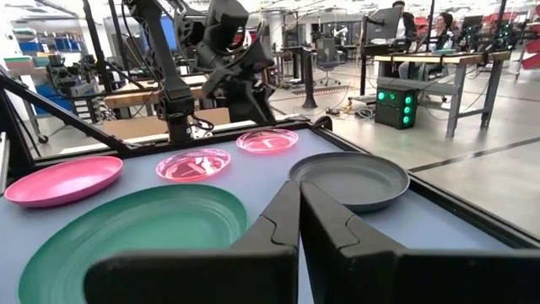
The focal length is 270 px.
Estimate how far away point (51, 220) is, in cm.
44.9
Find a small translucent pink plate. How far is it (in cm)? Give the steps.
Position in the image: (194, 165)
Edge pixels: (156, 172), (229, 159)
Span in the image = √((229 - 156)² + (172 - 159)²) = 74 px
Real span ≈ 15.7 cm
Depth = focal length × real span / span in the image = 270 × 15.7 / 74 = 57.3 cm
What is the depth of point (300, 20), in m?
4.36
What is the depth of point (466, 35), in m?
3.02
